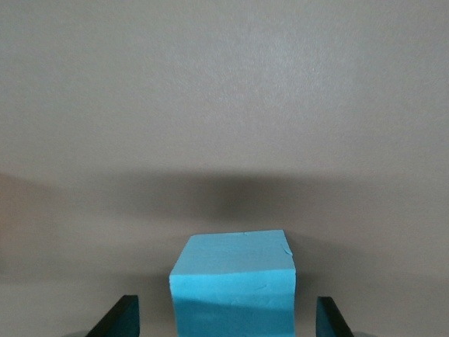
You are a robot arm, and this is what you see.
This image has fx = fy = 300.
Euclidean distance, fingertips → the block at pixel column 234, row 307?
20 mm.
